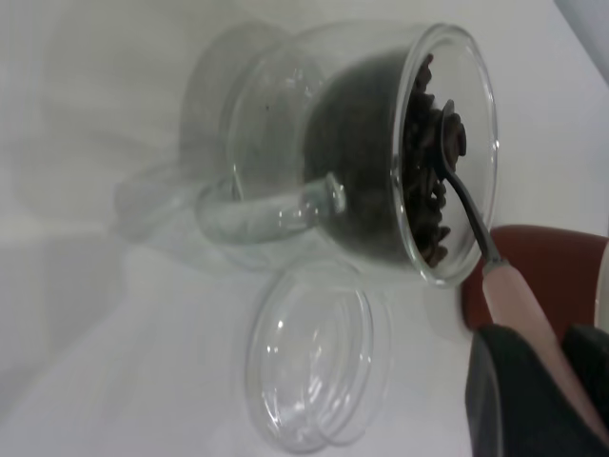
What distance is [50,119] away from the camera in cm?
17.1

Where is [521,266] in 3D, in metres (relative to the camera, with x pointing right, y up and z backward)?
(0.141, -0.021, -0.393)

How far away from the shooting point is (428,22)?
367mm

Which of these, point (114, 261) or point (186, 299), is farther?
point (186, 299)

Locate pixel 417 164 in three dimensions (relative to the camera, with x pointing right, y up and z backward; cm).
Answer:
(3.5, 2.4, -19.3)

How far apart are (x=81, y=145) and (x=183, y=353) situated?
84mm

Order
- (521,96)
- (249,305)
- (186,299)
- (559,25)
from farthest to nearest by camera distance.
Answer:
(559,25)
(521,96)
(249,305)
(186,299)

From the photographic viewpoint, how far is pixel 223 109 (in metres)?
0.224

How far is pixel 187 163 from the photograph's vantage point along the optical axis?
213 mm

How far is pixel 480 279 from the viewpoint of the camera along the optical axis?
40.5 centimetres

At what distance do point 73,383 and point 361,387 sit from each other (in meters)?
0.177

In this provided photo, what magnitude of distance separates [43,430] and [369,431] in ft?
0.664

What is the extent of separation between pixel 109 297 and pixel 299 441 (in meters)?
0.132

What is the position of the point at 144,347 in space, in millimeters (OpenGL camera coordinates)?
(-57, -39, -202)

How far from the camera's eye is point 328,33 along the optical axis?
0.922 feet

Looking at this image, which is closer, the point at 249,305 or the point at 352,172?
the point at 352,172

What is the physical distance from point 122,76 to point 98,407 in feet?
0.351

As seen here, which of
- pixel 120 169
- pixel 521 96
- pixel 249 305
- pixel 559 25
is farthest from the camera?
pixel 559 25

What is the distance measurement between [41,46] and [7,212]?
0.048m

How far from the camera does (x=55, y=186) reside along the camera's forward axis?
0.567 feet

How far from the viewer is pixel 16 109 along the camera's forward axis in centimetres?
16.3

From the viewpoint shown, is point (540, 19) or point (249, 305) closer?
point (249, 305)

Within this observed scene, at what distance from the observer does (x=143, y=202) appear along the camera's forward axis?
0.198 meters
